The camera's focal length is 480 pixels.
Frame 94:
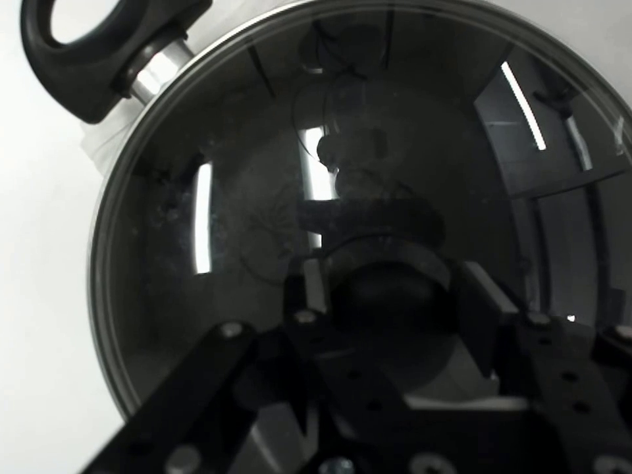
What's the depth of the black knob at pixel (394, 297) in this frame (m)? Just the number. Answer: 0.158
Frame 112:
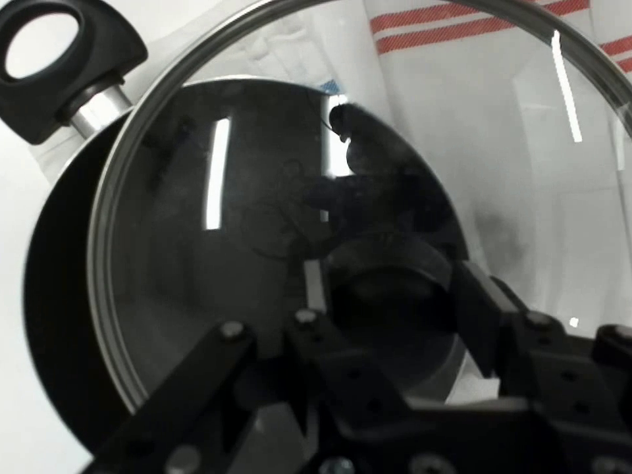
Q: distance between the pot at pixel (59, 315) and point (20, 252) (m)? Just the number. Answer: 0.129
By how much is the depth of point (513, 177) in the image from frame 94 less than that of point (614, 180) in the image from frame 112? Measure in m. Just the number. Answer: 0.145
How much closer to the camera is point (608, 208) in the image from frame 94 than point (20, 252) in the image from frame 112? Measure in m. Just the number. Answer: 0.145
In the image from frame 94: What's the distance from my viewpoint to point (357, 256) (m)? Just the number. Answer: 0.172
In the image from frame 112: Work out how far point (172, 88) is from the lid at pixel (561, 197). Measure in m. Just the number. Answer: 0.291
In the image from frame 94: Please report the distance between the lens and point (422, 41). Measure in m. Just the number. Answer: 0.203
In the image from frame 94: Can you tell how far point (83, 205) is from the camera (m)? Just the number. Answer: 0.315
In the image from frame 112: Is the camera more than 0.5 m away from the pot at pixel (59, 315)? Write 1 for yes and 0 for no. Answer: 0
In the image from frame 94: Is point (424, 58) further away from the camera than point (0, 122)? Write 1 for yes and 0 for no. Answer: 0
